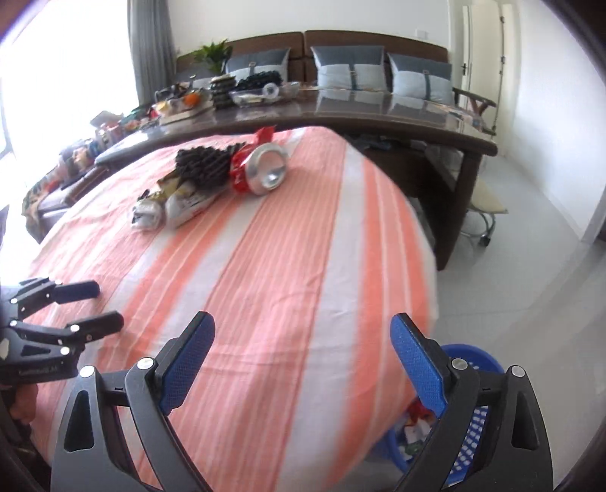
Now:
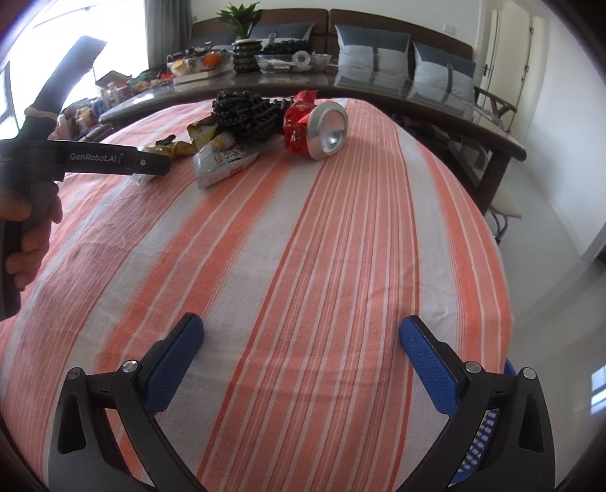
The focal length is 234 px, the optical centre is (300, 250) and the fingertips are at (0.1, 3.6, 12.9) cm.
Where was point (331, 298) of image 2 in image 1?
[249, 304]
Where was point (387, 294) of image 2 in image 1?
[290, 299]
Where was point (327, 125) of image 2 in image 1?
[265, 165]
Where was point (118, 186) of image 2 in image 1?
[113, 228]
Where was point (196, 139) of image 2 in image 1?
[165, 190]
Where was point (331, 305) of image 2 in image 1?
[248, 310]
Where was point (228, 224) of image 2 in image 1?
[188, 255]
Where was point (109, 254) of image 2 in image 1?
[107, 282]
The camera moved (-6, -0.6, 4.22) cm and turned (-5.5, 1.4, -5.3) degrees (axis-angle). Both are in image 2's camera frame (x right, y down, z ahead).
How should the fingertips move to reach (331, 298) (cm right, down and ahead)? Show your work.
Same point in image 1: (249, 304)
Lens distortion: small
Without the rotation = (249, 304) rotated by (5.5, -1.4, 5.3) degrees = (240, 276)
Shift in x = 240 - 331 = -91 px
Pixels from centre = 240 - 300 = -60 px
Depth = (focal length × move right - pixels from centre × move ahead) / shift = (234 × (-6) - (-60) × 4.22) / (-91) = (-1404 - (-253.2)) / (-91) = -1150.8 / (-91) = 12.6 cm
Right of the camera = (x - centre x) × depth / focal length = (331 - 300) × 12.6 / 234 = 1.7 cm
Down from the camera = (y - centre y) × depth / focal length = (298 - 250) × 12.6 / 234 = 2.6 cm
Offset = (right, down, depth) - fingertips = (1.7, 2.6, 12.6) - (0.1, 3.6, 12.9) = (1.6, -1.0, -0.3) cm
Would closing now pinch that exact spot? maybe
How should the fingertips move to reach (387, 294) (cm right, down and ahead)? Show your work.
Same point in image 1: (290, 299)
Lens distortion: small
Without the rotation = (290, 299) rotated by (5.5, -1.4, 5.3) degrees = (281, 275)
Shift in x = 281 - 387 = -106 px
Pixels from centre = 281 - 300 = -19 px
Depth = (focal length × move right - pixels from centre × move ahead) / shift = (234 × (-6) - (-19) × 4.22) / (-106) = (-1404 - (-80.18)) / (-106) = -1323.82 / (-106) = 12.5 cm
Right of the camera ≈ 4.9 cm
Down from the camera ≈ 2.5 cm
Offset = (right, down, depth) - fingertips = (4.9, 2.5, 12.5) - (0.1, 3.6, 12.9) = (4.8, -1.1, -0.4) cm
Would closing now pinch that exact spot? maybe
